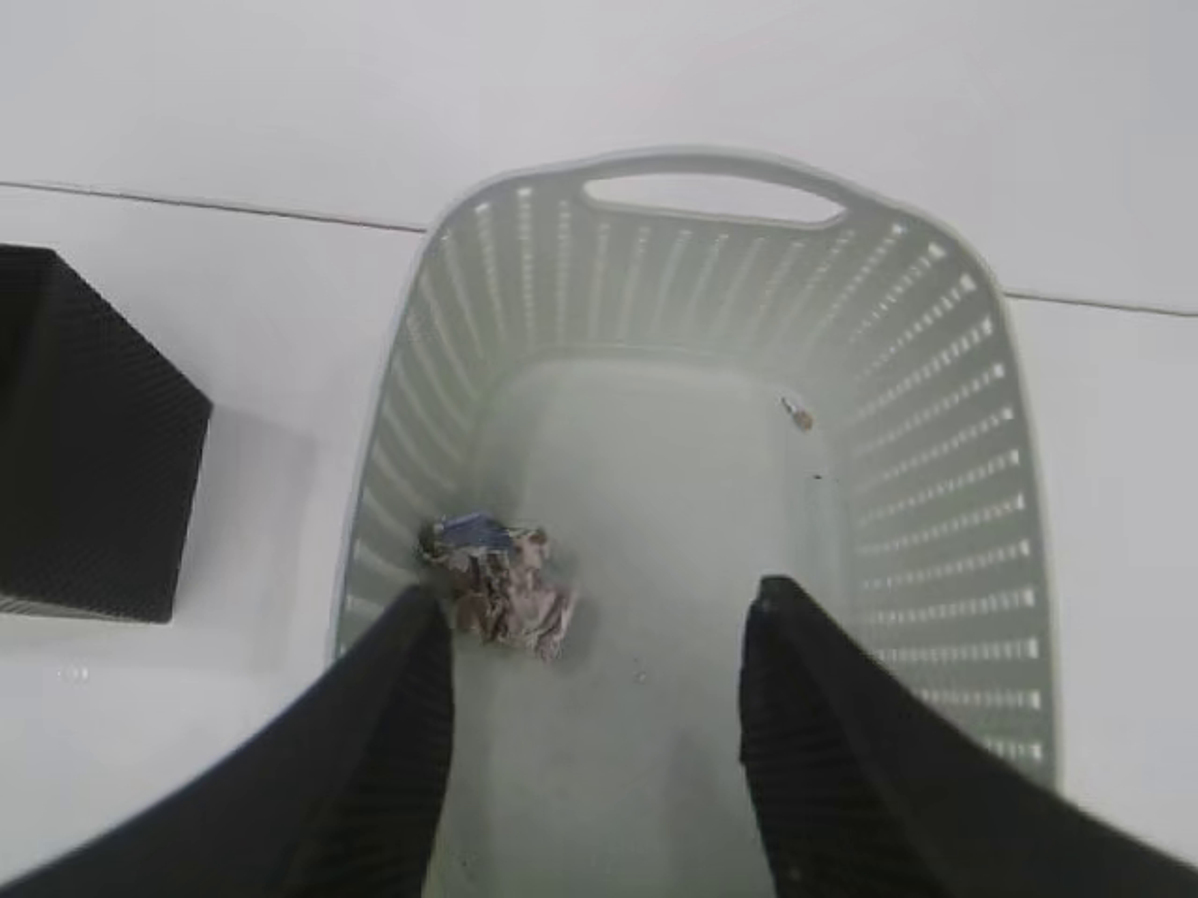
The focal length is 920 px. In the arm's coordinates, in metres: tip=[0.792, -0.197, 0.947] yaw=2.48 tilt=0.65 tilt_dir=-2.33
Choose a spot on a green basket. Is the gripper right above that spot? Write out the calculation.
Green basket: at (935, 543)
Where the gripper would land: (548, 611)
Gap right in the image: about 0.106 m
Gap up in the image: about 0.018 m
Image right, in the arm's axes = (cos(yaw), sin(yaw)) = (cos(2.48), sin(2.48)) = (-0.789, 0.614)
Image up, in the arm's axes = (-sin(yaw), cos(yaw)) = (-0.614, -0.789)
Move = gap right * image right + gap up * image up = 0.106 * (-0.789, 0.614) + 0.018 * (-0.614, -0.789) = (-0.095, 0.051) m
New position = tip + move = (0.792, -0.197) + (-0.095, 0.051) = (0.697, -0.146) m
Length of the move = sqrt((-0.095)^2 + 0.051^2) = 0.108 m
Lined up (within 0.02 m)? 0.108 >= 0.02, so no
